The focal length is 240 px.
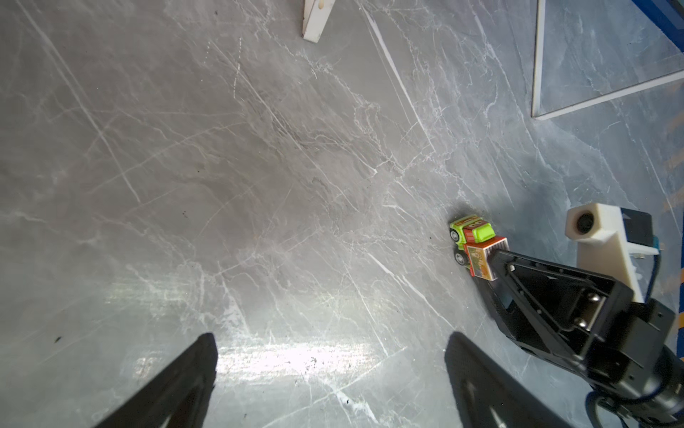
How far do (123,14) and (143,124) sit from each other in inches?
2.46

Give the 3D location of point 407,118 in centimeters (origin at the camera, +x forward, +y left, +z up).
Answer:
(22.1, -6.8, 7.9)

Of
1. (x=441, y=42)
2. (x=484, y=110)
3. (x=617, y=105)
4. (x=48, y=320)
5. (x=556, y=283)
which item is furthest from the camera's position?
(x=617, y=105)

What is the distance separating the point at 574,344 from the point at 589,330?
0.013 metres

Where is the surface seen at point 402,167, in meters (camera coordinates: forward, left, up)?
(0.218, -0.062, 0.036)

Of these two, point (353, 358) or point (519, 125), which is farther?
point (519, 125)

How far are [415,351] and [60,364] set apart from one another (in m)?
0.249

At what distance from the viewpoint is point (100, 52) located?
0.141 meters

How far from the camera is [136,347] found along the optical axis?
0.147 meters

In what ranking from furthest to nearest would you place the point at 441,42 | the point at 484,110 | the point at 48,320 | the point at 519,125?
the point at 519,125, the point at 484,110, the point at 441,42, the point at 48,320

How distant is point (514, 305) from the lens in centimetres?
23.4

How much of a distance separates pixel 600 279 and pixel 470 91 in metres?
0.187

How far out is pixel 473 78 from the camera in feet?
0.829

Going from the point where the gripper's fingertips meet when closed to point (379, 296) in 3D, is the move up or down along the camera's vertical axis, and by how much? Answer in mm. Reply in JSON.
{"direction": "down", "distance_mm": 20}

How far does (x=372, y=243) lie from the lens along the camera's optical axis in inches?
8.13

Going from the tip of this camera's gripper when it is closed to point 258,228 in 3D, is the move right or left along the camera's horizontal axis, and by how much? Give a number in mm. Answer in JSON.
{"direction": "left", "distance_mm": 54}

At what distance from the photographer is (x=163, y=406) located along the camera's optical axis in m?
0.065

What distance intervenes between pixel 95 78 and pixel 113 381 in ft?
0.550

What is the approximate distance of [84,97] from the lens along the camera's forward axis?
13.9cm

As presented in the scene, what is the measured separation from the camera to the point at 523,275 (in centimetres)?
20.0

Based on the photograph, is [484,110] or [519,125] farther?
[519,125]

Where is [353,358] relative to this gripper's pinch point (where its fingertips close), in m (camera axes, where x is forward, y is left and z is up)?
(0.105, -0.017, -0.065)

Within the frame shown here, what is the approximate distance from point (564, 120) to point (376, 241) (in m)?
0.314

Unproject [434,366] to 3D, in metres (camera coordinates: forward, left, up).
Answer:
(0.230, -0.097, -0.141)

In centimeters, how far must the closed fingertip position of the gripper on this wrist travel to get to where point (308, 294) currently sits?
9.4

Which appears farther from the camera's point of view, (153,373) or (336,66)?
(336,66)

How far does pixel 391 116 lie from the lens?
21.5 cm
